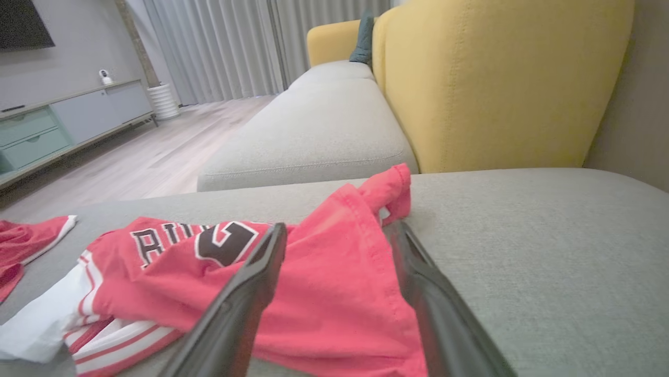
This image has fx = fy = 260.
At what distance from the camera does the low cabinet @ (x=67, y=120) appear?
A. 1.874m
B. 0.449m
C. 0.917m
A. 1.874m
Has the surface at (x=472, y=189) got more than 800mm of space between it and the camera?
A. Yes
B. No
B. No
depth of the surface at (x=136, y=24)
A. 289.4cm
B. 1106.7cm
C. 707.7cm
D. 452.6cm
A. 289.4cm
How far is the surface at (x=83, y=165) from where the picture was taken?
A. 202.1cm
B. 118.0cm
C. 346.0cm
A. 202.1cm
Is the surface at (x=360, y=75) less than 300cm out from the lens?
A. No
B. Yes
B. Yes
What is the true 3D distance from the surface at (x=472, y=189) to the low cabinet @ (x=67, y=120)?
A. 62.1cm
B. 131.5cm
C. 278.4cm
C. 278.4cm
